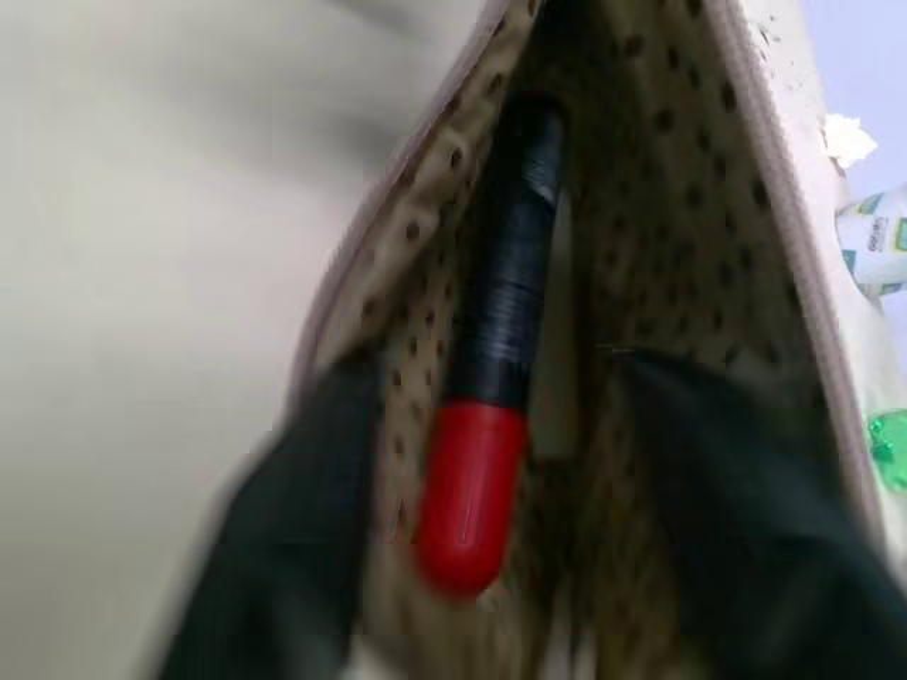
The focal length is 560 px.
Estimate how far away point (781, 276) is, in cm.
8.3
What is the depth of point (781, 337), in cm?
8.1
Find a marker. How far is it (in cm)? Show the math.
Pixel: (493, 383)
Endpoints: (449, 596), (542, 103)
Size in the image = sqrt((542 - 449)^2 + (596 - 103)^2) = 502 px
Actual size ≈ 12.5 cm
Distance from the camera = focal length * actual size / size in the image = 560 * 12.5 / 502 = 13.9 cm
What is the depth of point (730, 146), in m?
0.089
